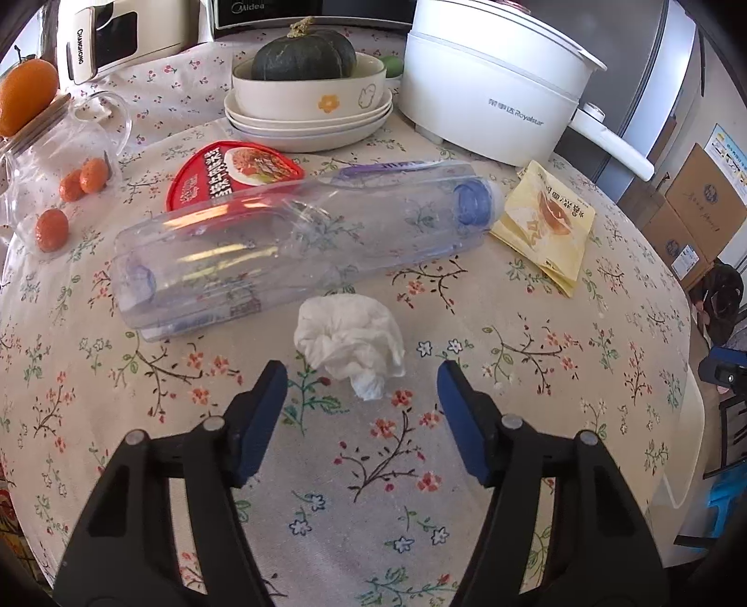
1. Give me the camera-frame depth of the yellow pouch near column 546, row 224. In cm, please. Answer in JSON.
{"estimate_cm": 21.1}
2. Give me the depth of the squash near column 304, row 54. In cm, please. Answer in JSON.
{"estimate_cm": 17.5}
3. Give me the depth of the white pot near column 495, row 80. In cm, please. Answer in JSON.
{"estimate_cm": 18.9}
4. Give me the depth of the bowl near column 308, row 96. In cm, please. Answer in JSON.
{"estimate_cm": 18.4}
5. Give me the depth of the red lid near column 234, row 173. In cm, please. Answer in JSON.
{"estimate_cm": 17.3}
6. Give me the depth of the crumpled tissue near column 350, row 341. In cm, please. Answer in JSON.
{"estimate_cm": 11.1}
